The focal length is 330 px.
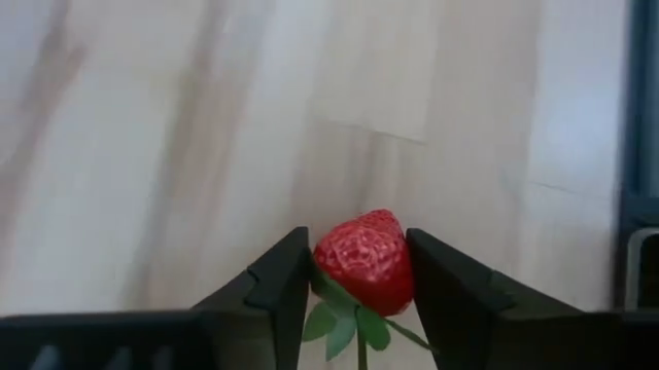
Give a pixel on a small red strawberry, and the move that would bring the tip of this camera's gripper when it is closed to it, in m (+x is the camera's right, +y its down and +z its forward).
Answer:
(362, 260), offset (-0.002, 0.000, -0.021)

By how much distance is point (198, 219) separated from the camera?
11.6 centimetres

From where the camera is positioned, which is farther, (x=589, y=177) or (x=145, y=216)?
(x=589, y=177)

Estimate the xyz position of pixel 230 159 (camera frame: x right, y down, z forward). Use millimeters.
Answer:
(-37, -10, 121)

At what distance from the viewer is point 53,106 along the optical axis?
0.113m

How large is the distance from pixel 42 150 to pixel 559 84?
0.679 ft

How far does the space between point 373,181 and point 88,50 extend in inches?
4.47

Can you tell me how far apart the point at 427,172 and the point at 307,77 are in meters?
0.060

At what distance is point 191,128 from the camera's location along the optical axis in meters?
0.120

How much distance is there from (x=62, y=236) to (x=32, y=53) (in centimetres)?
6.5

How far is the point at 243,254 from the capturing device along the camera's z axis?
11.7 cm

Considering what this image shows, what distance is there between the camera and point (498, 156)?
13.9cm

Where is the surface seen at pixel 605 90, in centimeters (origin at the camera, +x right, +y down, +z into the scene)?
(12.7, -4.5, 15.3)

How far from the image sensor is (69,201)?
4.34 inches

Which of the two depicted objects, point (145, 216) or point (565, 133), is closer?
point (145, 216)

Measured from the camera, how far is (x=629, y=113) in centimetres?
15.3

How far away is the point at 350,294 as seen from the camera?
8.9 cm
